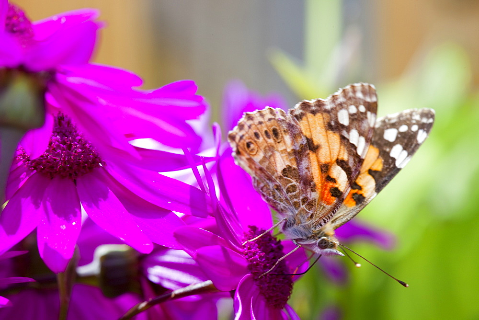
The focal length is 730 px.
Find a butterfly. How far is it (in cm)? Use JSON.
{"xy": [325, 159], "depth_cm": 13.7}
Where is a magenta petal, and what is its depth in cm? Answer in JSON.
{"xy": [161, 189], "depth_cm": 11.2}
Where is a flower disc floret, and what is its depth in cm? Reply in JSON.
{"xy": [65, 153], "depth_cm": 11.5}
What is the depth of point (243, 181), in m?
0.135
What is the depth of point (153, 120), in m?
0.110
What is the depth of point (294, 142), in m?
0.134
